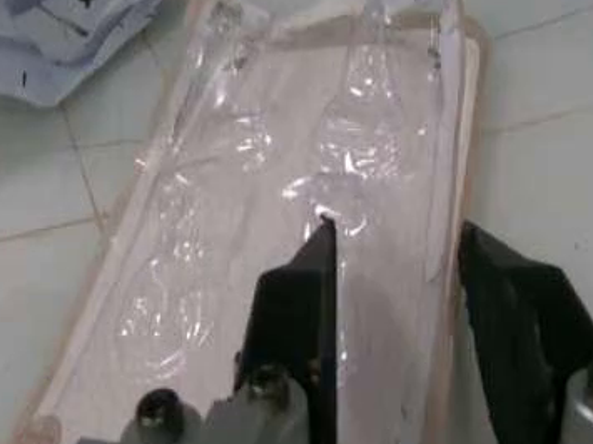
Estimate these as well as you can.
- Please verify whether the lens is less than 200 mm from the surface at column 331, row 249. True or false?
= true
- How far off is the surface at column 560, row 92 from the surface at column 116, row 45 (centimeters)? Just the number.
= 17.4
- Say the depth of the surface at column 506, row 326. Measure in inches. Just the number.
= 4.1
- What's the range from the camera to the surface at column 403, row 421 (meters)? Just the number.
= 0.118
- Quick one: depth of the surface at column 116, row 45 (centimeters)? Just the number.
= 23.5
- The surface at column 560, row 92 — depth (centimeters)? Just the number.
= 15.7
